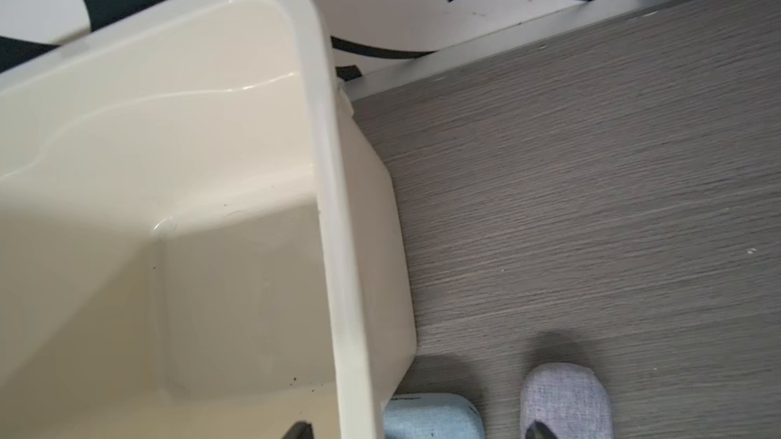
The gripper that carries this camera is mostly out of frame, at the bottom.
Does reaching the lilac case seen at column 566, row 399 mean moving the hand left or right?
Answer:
For the lilac case seen at column 566, row 399, it's right.
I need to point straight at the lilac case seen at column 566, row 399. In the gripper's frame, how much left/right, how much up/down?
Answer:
Go 3.6 in to the right and 4.5 in down.
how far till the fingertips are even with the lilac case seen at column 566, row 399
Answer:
Looks like 4.3 in.
